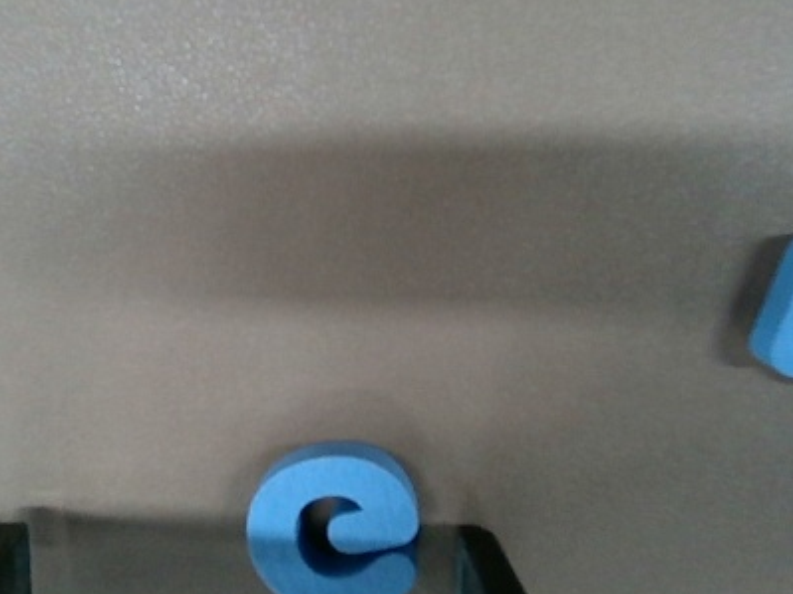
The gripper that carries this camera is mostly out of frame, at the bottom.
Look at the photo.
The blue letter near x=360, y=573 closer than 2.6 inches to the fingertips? yep
